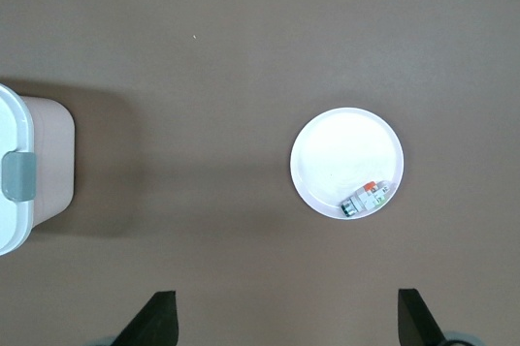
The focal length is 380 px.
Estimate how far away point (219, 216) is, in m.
0.65
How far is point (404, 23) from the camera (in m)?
0.60
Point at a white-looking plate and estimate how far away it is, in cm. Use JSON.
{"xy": [345, 149], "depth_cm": 62.4}
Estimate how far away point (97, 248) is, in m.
0.66
